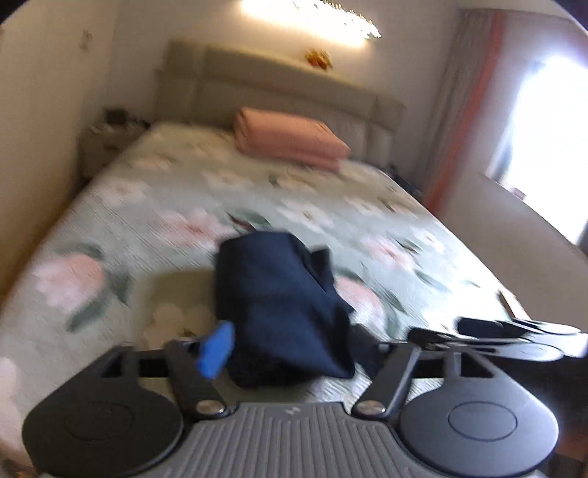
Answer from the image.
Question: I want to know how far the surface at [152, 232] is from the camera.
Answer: 58.6 cm.

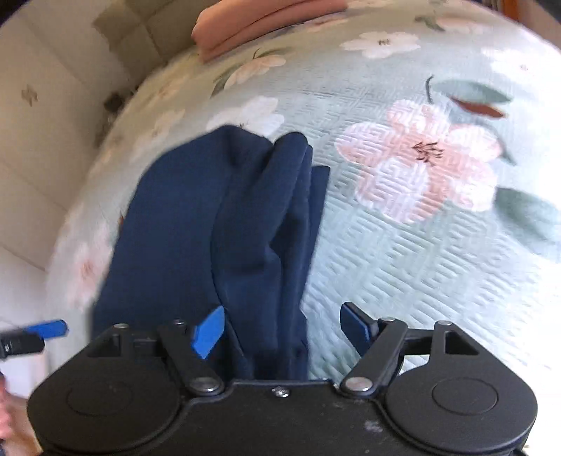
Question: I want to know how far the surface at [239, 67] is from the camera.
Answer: 59.2 cm.

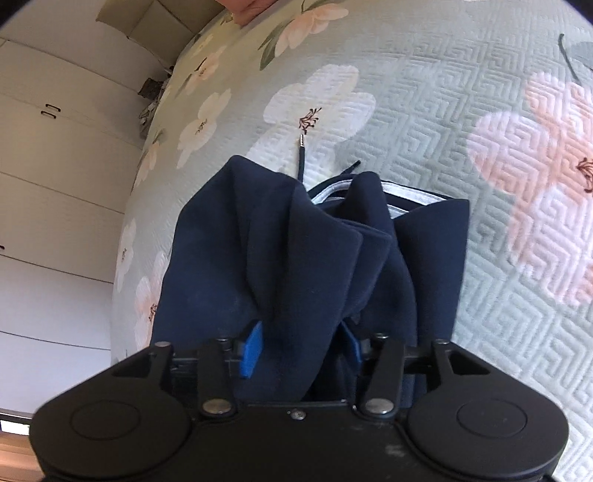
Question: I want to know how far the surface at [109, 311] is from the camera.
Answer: 120.5 cm.

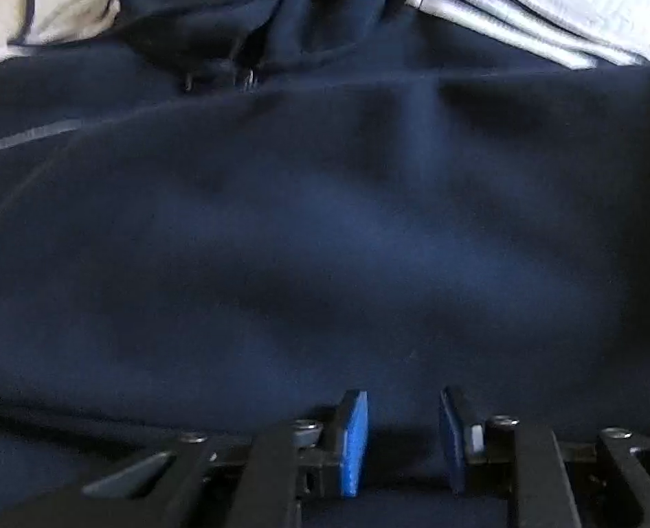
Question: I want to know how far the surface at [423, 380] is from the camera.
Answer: 14.8 cm.

